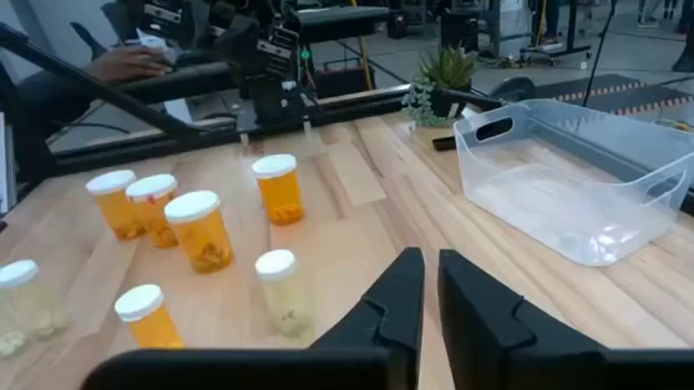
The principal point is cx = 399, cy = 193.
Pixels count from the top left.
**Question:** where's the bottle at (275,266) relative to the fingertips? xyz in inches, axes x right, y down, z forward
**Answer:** [-3.7, 1.3, 6.8]

